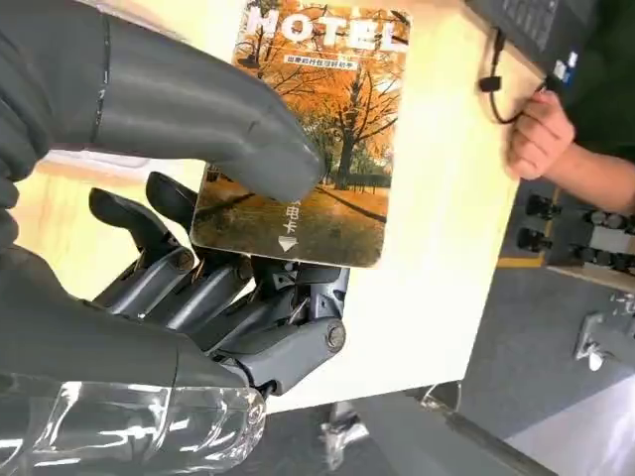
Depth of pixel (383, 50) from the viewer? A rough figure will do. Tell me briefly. Pixel (383, 50) has a depth from the camera of 0.13 m.
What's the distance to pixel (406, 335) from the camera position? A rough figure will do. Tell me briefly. In camera coordinates, pixel (406, 335) has a depth of 0.47 m.
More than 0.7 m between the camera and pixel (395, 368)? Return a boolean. false
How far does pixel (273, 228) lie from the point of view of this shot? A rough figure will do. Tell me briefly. Relative to the camera, pixel (273, 228) sits at a depth of 0.12 m.
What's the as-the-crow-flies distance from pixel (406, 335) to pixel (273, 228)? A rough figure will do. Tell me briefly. Between pixel (406, 335) and pixel (273, 228), the distance is 0.38 m.
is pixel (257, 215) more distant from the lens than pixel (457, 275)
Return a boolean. false
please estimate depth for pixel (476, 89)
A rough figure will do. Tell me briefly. From where the picture was taken, pixel (476, 89) is about 0.44 m away.
